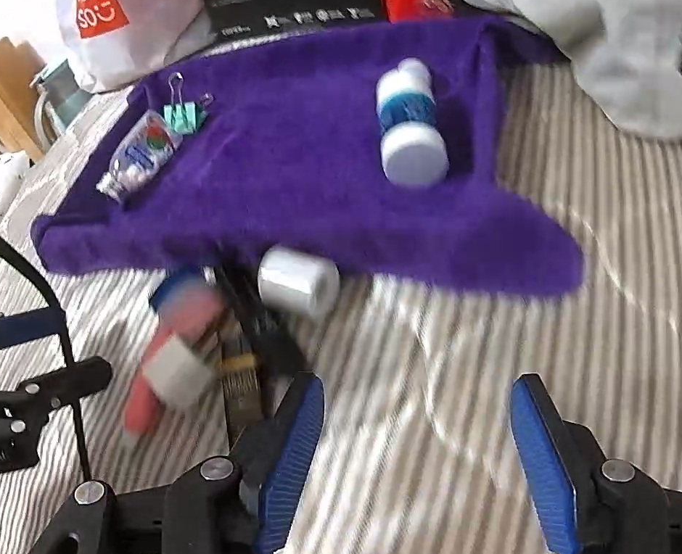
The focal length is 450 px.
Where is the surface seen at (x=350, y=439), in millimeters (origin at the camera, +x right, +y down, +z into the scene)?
(2, 73, 192)

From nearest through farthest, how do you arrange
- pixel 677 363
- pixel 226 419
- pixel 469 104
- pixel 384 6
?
pixel 677 363 → pixel 226 419 → pixel 469 104 → pixel 384 6

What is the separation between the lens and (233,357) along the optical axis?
223 mm

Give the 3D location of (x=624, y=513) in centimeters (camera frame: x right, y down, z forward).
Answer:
(4.6, 4.1, 5.7)

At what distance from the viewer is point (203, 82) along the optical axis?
38.7cm

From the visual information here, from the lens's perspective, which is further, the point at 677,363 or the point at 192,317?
the point at 192,317

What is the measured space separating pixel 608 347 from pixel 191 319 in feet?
0.693

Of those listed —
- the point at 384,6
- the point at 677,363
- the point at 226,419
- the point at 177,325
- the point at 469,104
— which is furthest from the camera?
the point at 384,6

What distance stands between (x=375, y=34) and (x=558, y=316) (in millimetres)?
261

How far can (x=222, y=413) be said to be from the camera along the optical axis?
21.8 centimetres

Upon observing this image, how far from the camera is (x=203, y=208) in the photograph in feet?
0.994

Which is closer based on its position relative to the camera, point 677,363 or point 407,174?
point 677,363

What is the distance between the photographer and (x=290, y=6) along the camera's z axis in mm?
403

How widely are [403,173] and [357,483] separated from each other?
164 mm

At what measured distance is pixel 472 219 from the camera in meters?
0.187

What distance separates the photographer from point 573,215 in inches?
8.57

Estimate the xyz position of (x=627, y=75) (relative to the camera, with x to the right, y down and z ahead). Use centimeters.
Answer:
(15.8, -11.7, 19.7)

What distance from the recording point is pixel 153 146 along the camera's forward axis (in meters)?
0.333

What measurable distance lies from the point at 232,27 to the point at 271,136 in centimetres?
23.5

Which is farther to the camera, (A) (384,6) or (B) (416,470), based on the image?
(A) (384,6)

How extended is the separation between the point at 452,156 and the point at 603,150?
0.097 m

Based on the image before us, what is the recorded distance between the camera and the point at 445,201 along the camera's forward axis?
0.789ft

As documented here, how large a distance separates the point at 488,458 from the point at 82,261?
1.014 feet
